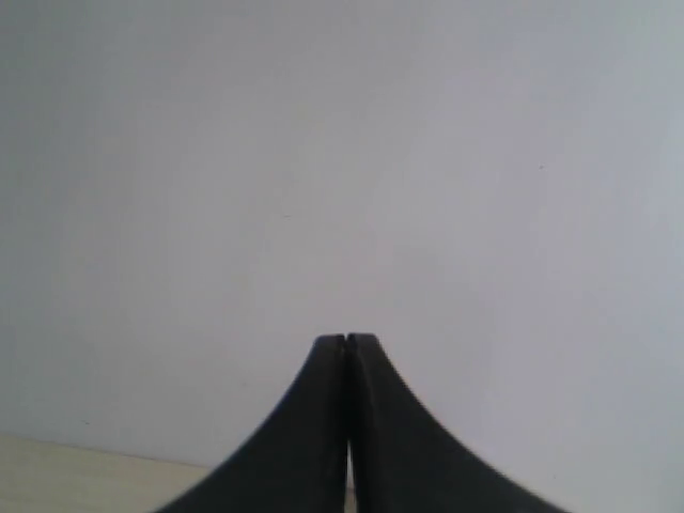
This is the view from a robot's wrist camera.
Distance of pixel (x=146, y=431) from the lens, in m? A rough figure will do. 0.67 meters, roughly.
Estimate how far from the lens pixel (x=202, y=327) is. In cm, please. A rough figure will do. The camera is 66 centimeters from pixel (x=202, y=327).
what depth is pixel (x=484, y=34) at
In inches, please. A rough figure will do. Roughly 26 inches from the viewpoint.
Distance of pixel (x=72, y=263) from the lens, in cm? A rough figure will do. Pixel (x=72, y=263) sits about 61 centimeters away.
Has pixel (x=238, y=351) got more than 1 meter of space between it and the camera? No
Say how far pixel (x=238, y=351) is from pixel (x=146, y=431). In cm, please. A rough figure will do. Roughly 15 centimeters.
